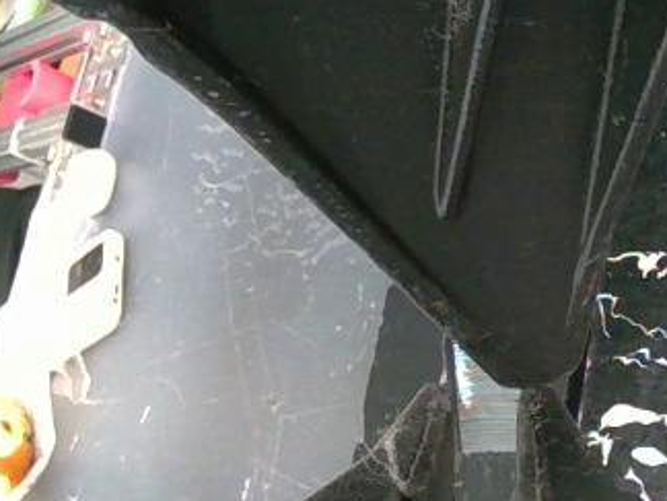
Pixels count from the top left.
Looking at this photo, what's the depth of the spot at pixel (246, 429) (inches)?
roughly 20.3 inches

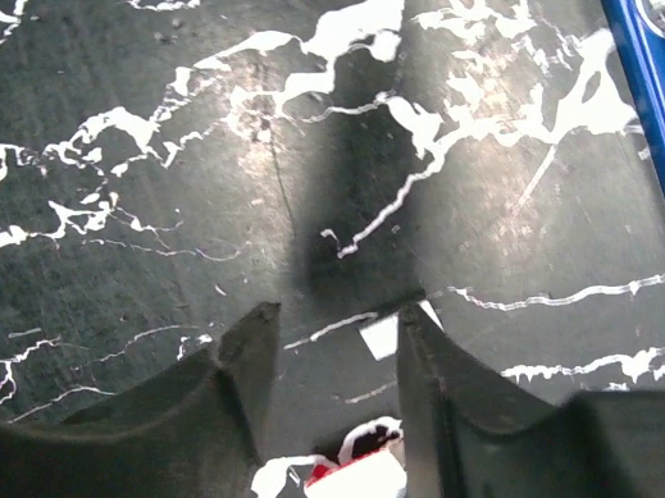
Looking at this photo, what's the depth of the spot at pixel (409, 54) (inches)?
roughly 6.1 inches

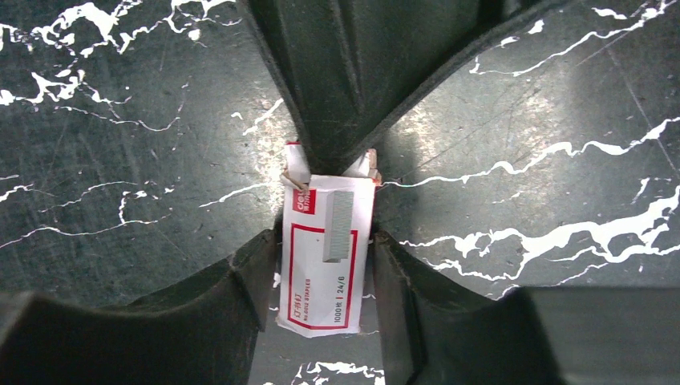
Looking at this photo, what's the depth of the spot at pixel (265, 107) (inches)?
roughly 5.6 inches

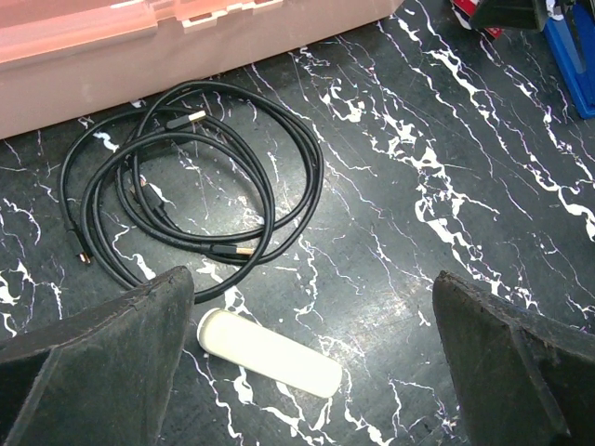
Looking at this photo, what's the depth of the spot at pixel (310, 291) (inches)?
roughly 12.9 inches

